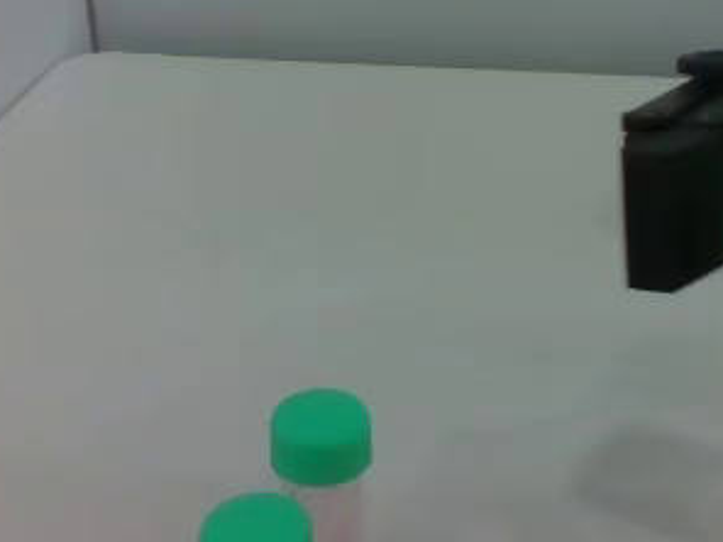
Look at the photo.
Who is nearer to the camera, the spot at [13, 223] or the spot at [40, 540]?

the spot at [40, 540]

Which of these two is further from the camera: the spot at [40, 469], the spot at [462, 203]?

the spot at [462, 203]

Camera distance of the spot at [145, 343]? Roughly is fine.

approx. 54 cm

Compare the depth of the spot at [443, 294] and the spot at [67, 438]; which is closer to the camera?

the spot at [67, 438]

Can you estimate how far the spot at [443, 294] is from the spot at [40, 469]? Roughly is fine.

approx. 17 cm

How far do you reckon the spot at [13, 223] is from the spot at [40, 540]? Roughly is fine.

approx. 20 cm

